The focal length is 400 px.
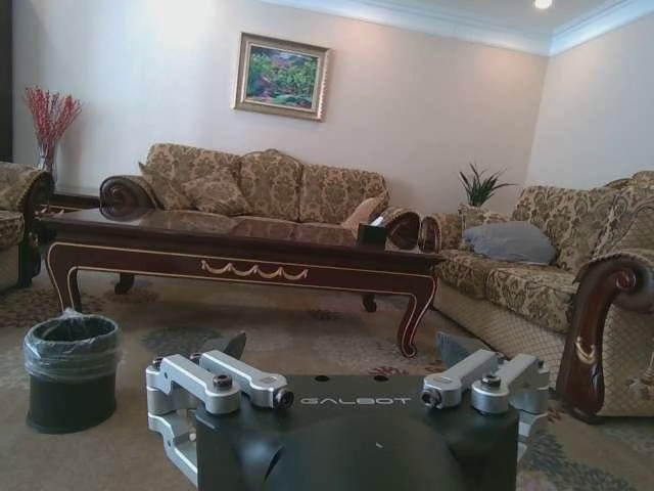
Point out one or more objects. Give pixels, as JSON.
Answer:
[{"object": "ceiling lamp", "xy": [542, 5]}]

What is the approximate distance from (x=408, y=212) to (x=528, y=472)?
2083 mm

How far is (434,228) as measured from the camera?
278.3 centimetres

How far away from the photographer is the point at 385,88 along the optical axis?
376.2 cm

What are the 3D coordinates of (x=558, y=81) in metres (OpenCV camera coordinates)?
(2.278, -1.609, 3.821)

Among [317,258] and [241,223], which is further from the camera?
[241,223]

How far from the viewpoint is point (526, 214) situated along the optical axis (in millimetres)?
2774

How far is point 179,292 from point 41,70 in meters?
2.41

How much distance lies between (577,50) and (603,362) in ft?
11.19

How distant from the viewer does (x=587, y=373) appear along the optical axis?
1.48 metres

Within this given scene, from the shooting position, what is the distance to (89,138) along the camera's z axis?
11.339 ft

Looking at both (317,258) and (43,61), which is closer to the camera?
(317,258)

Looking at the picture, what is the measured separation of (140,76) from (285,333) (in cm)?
274.5

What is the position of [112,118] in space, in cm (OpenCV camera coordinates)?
(-181.8, -113.2, 345.6)

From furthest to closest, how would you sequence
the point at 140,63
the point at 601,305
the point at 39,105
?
1. the point at 140,63
2. the point at 39,105
3. the point at 601,305

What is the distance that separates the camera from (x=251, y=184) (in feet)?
11.18

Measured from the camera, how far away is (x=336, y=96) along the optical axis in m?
3.71

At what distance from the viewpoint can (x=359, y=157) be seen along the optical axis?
12.565ft
